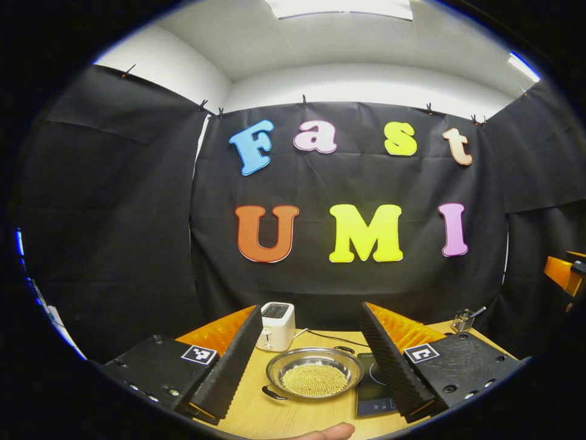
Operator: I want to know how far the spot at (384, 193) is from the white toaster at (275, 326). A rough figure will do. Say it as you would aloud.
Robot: seven hundred ninety-two millimetres
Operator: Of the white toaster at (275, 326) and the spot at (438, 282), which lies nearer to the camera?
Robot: the white toaster at (275, 326)
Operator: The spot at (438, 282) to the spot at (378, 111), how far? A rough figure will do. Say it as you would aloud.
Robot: one thousand one hundred four millimetres
